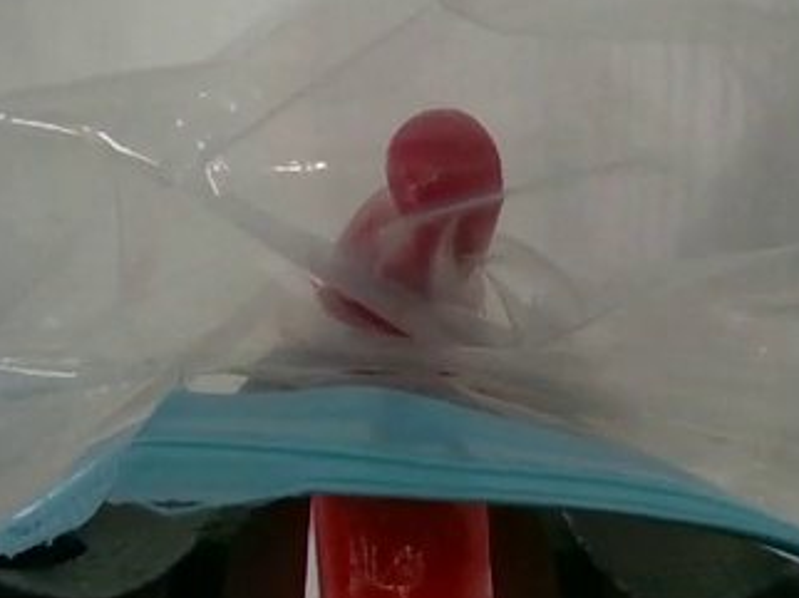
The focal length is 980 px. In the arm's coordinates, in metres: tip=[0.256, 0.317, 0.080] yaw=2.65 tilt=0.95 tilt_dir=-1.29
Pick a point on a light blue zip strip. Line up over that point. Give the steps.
Light blue zip strip: at (244, 447)
Spot straight below the gripper: (644, 268)
Offset right in the image ≈ 0.023 m (as if seen from straight overhead; perspective puts the point's pixel left of the landing spot)
Offset up in the image ≈ 0.010 m (as if seen from straight overhead; perspective puts the point's pixel below the landing spot)
Image right, in the arm's axes = (cos(yaw), sin(yaw)) = (cos(2.65), sin(2.65)) = (-0.882, 0.472)
Image up, in the arm's axes = (-sin(yaw), cos(yaw)) = (-0.472, -0.882)
Move = offset right × image right + offset up × image up = 0.023 × (-0.882, 0.472) + 0.010 × (-0.472, -0.882) = (-0.025, 0.002) m
Goal = tip + move = (0.256, 0.317) + (-0.025, 0.002) = (0.231, 0.319) m
Distance to move = √((-0.025)² + 0.002²) = 0.025 m
Lined up already (within 0.02 m)? 0.025 ≥ 0.02, so no
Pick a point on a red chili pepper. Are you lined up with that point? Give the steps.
Red chili pepper: at (405, 564)
Spot straight below the gripper: (644, 268)
Offset right in the image ≈ 0.011 m (as if seen from straight overhead; perspective puts the point's pixel left of the landing spot)
Offset up in the image ≈ -0.026 m
Image right, in the arm's axes = (cos(yaw), sin(yaw)) = (cos(2.65), sin(2.65)) = (-0.882, 0.472)
Image up, in the arm's axes = (-sin(yaw), cos(yaw)) = (-0.472, -0.882)
Move = offset right × image right + offset up × image up = 0.011 × (-0.882, 0.472) + (-0.026) × (-0.472, -0.882) = (0.003, 0.028) m
Goal = tip + move = (0.256, 0.317) + (0.003, 0.028) = (0.259, 0.345) m
Distance to move = √(0.003² + 0.028²) = 0.028 m
Lined up (within 0.02 m)? 0.028 ≥ 0.02, so no
